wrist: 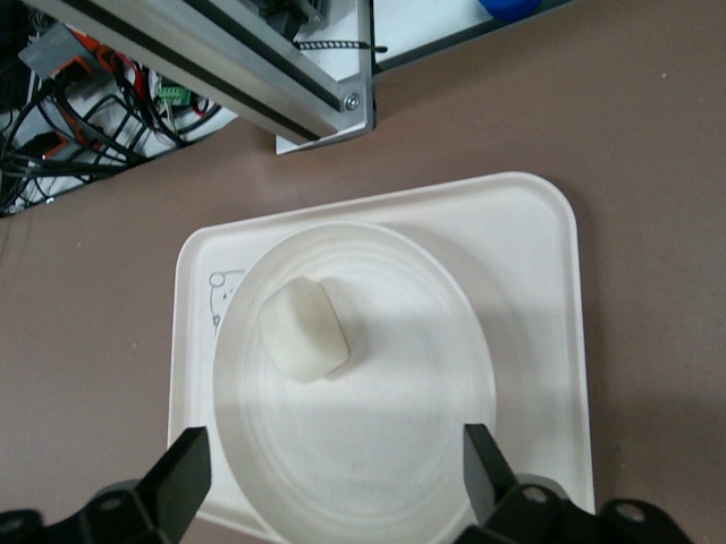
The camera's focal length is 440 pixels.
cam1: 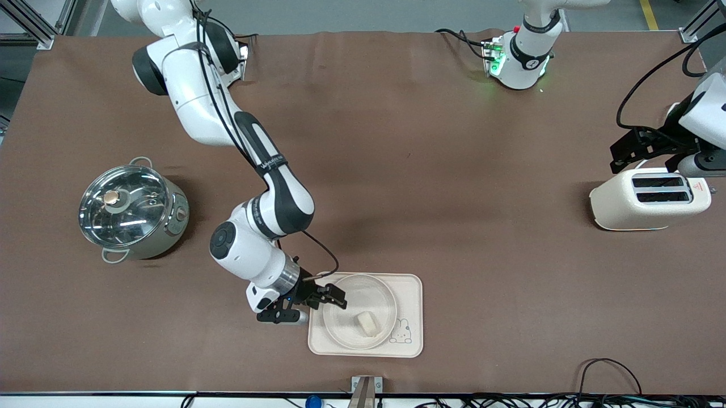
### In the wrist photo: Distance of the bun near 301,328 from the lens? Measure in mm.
~259mm.

